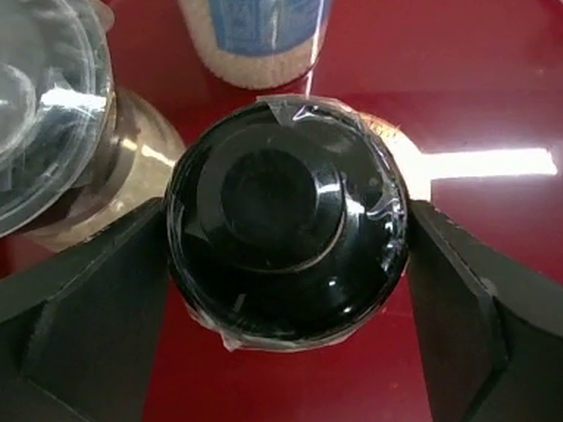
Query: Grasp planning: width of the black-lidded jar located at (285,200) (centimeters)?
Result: around 5.2 cm
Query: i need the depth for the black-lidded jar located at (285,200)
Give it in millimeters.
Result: around 116 mm
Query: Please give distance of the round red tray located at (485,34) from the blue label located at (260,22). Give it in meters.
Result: around 0.127 m
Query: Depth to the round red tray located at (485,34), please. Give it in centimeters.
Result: around 26.2 cm
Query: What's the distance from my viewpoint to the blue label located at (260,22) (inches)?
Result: around 7.1 in
